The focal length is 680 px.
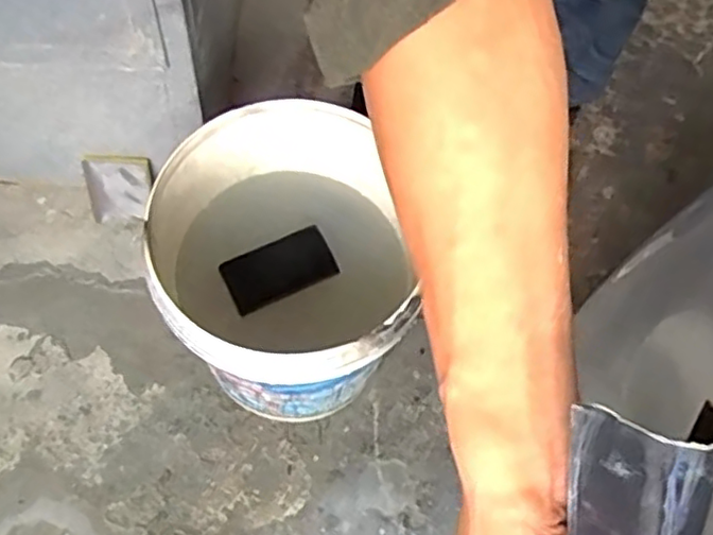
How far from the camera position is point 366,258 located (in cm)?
81.5

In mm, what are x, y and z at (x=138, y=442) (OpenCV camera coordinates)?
(-301, 241, 911)

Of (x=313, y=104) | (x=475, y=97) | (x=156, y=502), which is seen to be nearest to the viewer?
(x=475, y=97)

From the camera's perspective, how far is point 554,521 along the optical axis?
271mm

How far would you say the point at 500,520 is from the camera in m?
0.27

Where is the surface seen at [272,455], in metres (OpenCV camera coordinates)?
(-0.116, 0.256, 0.916)

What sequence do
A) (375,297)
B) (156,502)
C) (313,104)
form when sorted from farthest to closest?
(156,502)
(375,297)
(313,104)

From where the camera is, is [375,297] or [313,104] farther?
[375,297]

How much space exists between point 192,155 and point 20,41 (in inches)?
9.60

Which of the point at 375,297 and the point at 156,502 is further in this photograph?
the point at 156,502

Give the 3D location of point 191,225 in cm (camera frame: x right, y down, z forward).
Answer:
(-20.0, -5.1, 80.5)

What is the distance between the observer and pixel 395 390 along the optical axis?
0.97 meters

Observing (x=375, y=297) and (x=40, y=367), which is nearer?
(x=375, y=297)

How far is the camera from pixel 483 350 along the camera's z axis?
27.5 cm

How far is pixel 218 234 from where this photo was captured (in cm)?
81.2

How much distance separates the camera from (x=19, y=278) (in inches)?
38.69

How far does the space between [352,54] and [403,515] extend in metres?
0.76

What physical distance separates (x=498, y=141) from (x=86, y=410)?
0.81 metres

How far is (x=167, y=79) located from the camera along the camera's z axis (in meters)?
0.80

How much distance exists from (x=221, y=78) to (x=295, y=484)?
0.63 metres

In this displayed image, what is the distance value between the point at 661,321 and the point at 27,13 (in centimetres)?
67.8

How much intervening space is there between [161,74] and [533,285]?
63.6cm

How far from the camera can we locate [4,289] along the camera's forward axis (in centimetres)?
97.3
